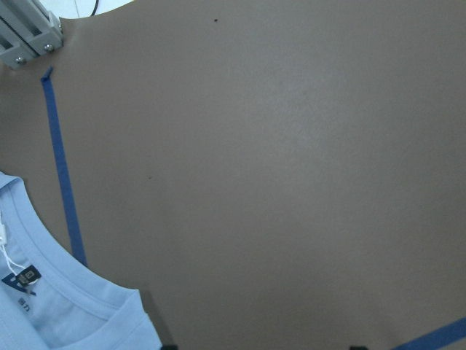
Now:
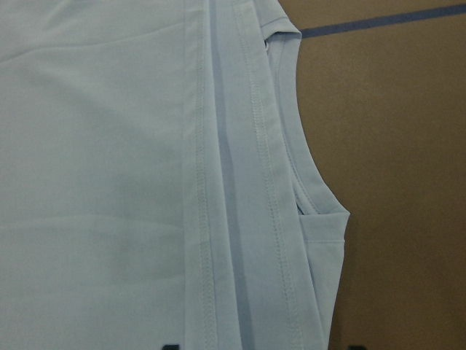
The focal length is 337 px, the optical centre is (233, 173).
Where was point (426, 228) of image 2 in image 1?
out of view
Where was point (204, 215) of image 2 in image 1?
out of view
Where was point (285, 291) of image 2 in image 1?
out of view
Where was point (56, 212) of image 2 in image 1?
out of view
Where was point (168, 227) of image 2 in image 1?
out of view
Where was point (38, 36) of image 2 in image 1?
out of view
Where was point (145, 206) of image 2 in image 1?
out of view
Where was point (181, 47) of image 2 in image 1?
out of view
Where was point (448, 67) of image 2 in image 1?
out of view
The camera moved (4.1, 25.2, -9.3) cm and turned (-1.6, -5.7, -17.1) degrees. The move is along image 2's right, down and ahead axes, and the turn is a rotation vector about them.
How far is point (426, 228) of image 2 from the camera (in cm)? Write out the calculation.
Match in image 1: out of view, so can't triangulate
Depth ≈ 21.8 cm
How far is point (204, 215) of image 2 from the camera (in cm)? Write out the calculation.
Match in image 1: out of view, so can't triangulate
Depth ≈ 24.2 cm
